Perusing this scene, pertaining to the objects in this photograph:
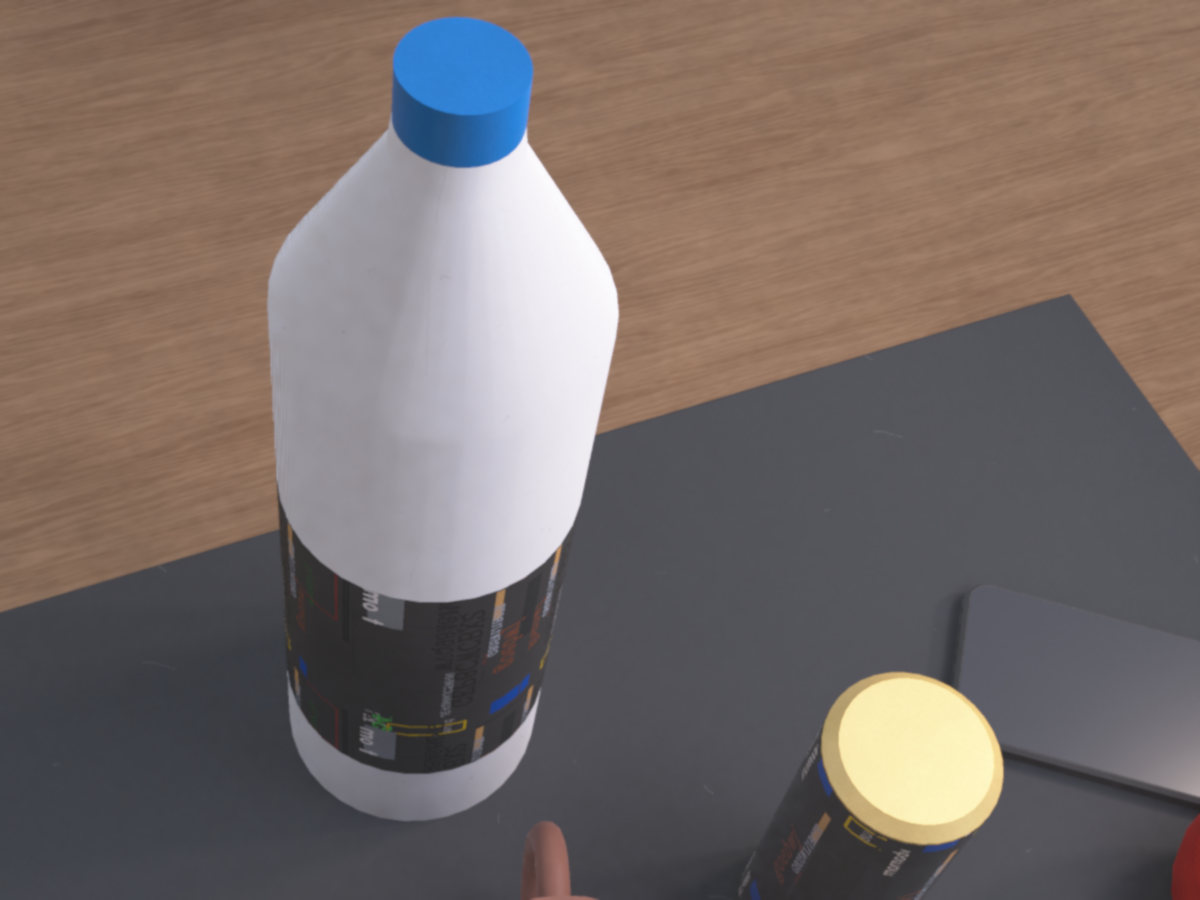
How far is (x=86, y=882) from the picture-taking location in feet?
1.868

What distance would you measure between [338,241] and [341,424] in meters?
0.044

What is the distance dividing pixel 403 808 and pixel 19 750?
0.444ft

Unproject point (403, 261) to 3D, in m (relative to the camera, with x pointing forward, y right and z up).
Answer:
(0.386, -0.044, 0.043)

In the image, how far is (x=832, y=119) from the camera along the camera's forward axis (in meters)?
2.130

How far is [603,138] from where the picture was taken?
6.763 ft

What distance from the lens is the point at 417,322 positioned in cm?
39.2

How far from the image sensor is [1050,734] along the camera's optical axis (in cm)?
63.7

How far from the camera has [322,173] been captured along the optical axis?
1.973 meters

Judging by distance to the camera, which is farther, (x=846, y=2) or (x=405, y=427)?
(x=846, y=2)

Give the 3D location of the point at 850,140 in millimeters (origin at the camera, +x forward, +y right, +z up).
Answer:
(2113, 310, 382)

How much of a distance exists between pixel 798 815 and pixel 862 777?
0.130 feet

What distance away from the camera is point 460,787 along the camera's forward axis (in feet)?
1.908

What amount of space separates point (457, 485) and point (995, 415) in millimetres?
371

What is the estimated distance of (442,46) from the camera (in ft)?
1.211

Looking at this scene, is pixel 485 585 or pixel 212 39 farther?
pixel 212 39

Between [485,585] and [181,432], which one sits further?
[181,432]

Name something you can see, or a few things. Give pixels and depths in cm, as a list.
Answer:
- can [880,796]: 47.6 cm
